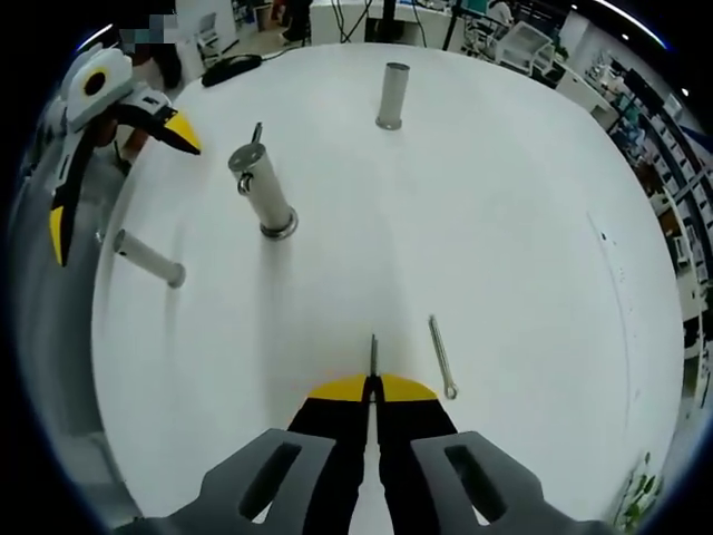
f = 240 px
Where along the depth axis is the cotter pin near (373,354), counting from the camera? 0.128 m.
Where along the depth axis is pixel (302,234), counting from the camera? 0.150 m.
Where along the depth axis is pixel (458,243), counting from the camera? 0.155 m.
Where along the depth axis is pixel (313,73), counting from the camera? 0.237 m.
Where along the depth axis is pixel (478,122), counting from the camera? 0.214 m.
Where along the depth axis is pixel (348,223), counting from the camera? 0.154 m.
